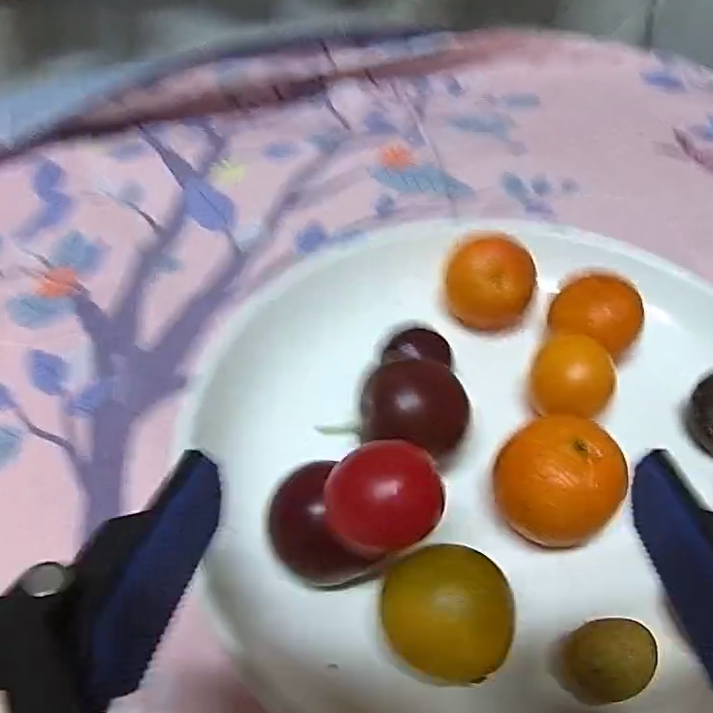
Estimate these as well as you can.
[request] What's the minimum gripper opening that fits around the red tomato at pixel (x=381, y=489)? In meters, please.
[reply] roughly 0.032 meters
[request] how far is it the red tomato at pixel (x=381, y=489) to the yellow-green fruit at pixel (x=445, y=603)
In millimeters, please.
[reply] roughly 35 millimeters
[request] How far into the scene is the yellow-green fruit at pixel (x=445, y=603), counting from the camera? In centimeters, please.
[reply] roughly 14.1 centimeters
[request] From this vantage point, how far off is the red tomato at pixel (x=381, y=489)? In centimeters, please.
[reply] roughly 14.5 centimeters
